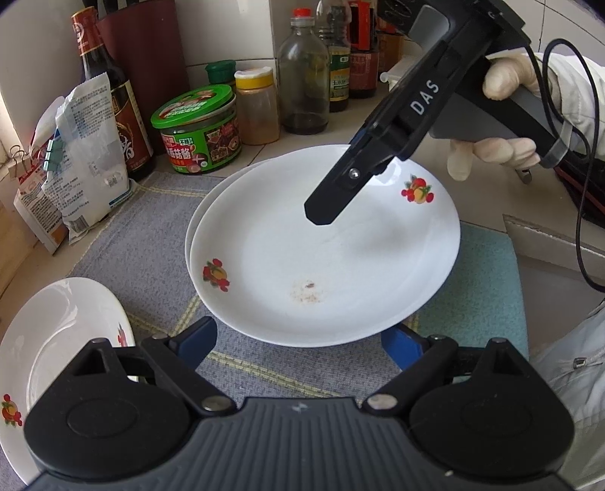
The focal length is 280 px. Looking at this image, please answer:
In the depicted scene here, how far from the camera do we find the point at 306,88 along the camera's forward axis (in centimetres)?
30.8

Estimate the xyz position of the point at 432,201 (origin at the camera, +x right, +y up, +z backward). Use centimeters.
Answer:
(8.7, 3.4, -16.7)

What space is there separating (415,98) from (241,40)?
1.064ft

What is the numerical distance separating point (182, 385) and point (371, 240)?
0.147 meters

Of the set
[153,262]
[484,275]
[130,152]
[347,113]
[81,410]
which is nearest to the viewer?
[81,410]

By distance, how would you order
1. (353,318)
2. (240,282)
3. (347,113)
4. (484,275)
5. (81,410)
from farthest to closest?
(347,113)
(484,275)
(240,282)
(353,318)
(81,410)

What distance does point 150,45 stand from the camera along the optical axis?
24.7cm

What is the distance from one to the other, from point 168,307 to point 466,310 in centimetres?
22.6

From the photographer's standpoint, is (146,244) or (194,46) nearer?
(146,244)

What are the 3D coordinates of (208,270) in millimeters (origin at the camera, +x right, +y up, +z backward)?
(-54, -10, -162)

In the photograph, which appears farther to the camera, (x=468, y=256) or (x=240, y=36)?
(x=240, y=36)

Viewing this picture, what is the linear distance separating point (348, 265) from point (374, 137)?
0.091 meters

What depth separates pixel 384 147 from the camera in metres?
0.103

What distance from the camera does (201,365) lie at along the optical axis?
0.167 m

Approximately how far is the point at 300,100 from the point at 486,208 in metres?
0.259

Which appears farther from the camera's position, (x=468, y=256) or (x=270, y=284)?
(x=468, y=256)

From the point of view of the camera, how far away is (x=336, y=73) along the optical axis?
35.3 cm

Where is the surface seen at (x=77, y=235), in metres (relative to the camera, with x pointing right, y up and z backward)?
(-0.260, 0.021, -0.255)

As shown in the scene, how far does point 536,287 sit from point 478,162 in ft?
0.609

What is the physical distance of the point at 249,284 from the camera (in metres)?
0.168

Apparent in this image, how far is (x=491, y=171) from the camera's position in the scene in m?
0.305

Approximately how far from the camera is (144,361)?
0.272 ft

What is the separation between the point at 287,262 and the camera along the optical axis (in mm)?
182
